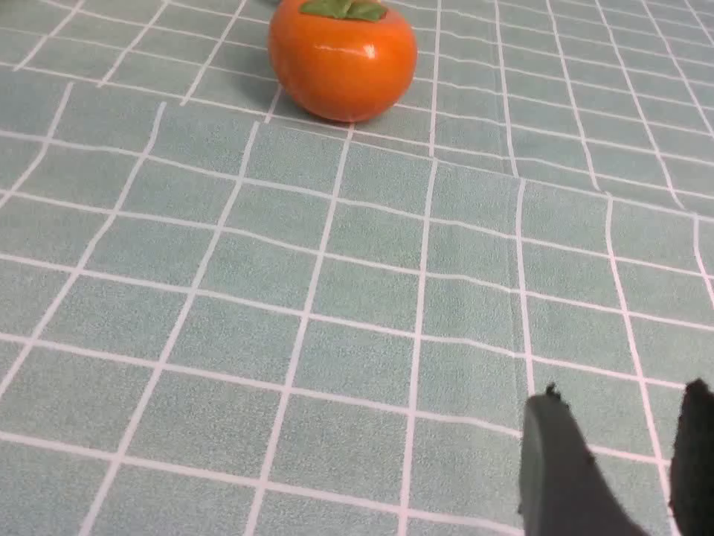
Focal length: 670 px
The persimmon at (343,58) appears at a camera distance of 35 centimeters.
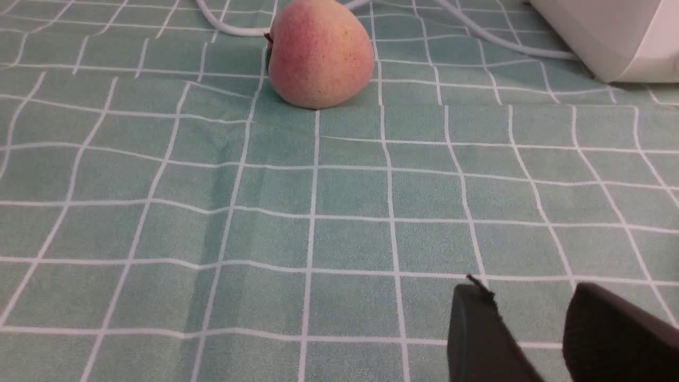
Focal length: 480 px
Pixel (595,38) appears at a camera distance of 39 centimeters.
